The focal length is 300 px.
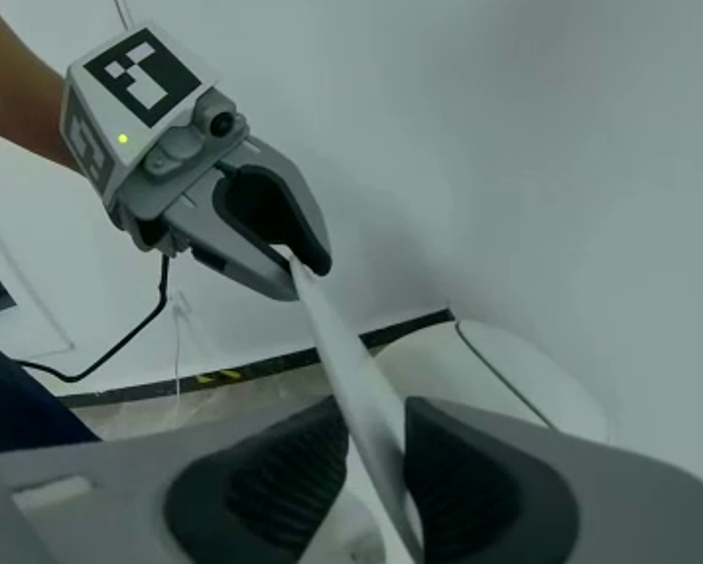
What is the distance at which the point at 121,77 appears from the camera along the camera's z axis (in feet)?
0.388

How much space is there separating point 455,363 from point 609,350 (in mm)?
316

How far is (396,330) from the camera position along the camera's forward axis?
1.159m

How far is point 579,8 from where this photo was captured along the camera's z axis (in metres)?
0.249

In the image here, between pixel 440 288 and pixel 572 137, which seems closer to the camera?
pixel 572 137

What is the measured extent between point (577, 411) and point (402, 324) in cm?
88.8

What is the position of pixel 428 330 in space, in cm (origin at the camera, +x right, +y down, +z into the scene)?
(11.2, 7.2, 42.9)

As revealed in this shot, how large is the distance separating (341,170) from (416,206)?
25.8 centimetres

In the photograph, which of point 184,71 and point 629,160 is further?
point 629,160

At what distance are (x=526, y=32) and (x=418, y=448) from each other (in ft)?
2.047

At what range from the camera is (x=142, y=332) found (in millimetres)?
940

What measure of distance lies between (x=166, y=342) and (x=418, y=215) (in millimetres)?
965

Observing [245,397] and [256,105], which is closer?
[256,105]

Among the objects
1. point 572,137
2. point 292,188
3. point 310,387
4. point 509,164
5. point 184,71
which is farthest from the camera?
point 310,387

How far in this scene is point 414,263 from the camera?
39.34 inches

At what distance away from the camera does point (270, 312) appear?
0.997 metres

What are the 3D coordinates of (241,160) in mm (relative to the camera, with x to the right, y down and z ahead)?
(-77, -82, 190)

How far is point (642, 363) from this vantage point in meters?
0.340

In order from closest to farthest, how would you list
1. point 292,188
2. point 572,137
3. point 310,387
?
1. point 292,188
2. point 572,137
3. point 310,387

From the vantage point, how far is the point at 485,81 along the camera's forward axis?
532 millimetres

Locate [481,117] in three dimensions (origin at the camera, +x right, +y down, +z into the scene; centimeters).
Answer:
(30.2, -38.3, 59.4)

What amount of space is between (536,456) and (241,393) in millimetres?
1180

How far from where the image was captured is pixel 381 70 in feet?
2.031
